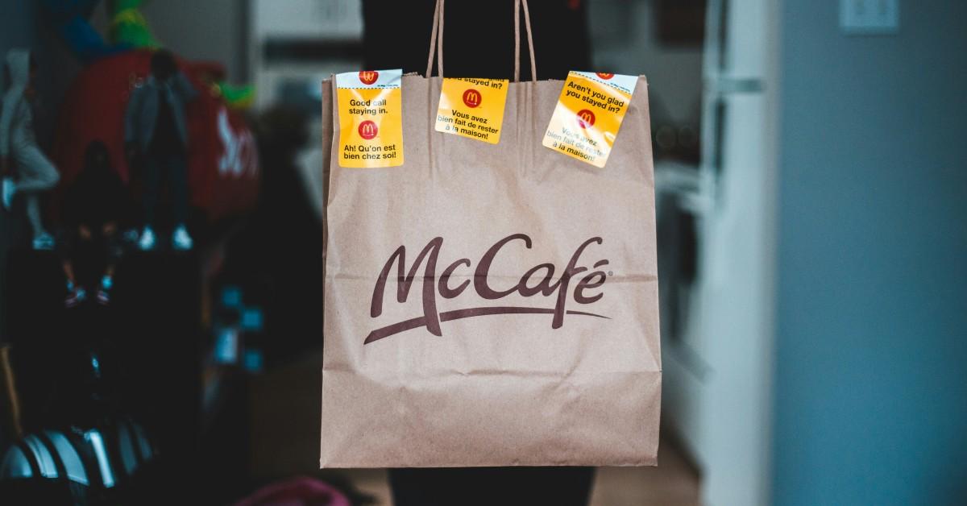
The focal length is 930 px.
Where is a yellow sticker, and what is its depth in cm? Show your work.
Location: (371, 118)
Endpoints: (369, 71), (371, 167)
Size in pixels = √((371 - 369)² + (167 - 71)²) = 96 px
Real size ≈ 9.2 cm
Depth = focal length × real size / size in pixels = 930 × 9.2 / 96 = 89.1 cm
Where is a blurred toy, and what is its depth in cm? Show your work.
Location: (161, 144)
Endpoints: (158, 51), (175, 249)
Size in pixels = √((175 - 158)² + (249 - 51)²) = 199 px
Real size ≈ 24.3 cm
Depth = focal length × real size / size in pixels = 930 × 24.3 / 199 = 113.6 cm
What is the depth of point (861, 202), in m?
1.244
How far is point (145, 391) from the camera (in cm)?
113.8
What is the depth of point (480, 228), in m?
0.888
